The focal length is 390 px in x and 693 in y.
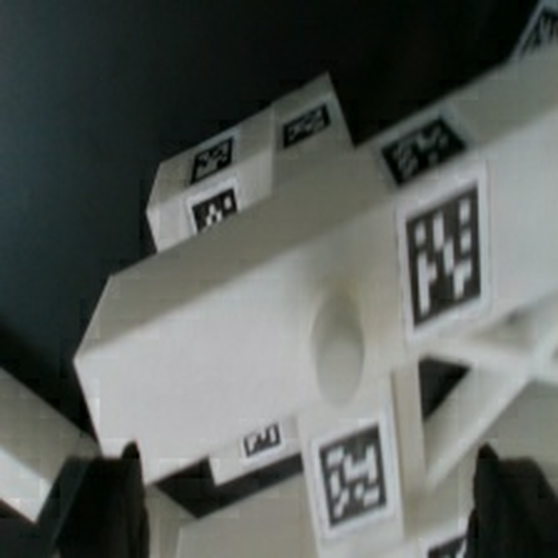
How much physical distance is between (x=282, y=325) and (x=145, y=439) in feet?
0.157

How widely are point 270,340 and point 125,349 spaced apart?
1.66 inches

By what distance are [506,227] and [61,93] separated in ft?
0.649

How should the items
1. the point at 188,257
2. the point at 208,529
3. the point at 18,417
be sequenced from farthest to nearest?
the point at 18,417 → the point at 208,529 → the point at 188,257

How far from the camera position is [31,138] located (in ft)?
0.662

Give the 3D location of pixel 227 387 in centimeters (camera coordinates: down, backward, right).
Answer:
(1.9, -11.9, -1.7)

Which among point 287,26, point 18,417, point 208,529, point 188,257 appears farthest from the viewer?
point 18,417

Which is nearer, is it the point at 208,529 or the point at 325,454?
the point at 325,454

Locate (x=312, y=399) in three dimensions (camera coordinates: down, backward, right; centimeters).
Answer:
(2.2, -12.3, 0.9)

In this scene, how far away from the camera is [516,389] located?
13.7 cm

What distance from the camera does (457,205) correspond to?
0.359ft

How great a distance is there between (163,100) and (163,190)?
3.0 cm

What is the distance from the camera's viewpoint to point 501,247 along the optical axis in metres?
0.113

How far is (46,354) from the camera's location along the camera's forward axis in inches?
9.22

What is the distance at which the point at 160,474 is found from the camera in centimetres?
12.6

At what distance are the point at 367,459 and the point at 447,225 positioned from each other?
0.050 meters

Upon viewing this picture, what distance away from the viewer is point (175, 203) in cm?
17.8

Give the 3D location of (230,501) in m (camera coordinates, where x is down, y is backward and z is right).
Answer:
(0.087, -0.267, -0.036)

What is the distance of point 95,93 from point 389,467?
168 millimetres

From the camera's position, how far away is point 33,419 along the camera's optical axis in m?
0.227

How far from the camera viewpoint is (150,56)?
7.59 inches

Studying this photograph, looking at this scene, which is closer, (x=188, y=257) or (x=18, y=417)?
(x=188, y=257)
